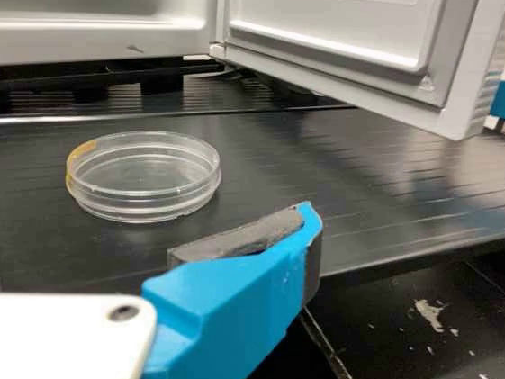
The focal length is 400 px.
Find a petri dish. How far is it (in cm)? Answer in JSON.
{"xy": [131, 177], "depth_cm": 27.6}
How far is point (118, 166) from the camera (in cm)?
28.5
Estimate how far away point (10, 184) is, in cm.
25.9
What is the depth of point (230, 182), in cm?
28.6
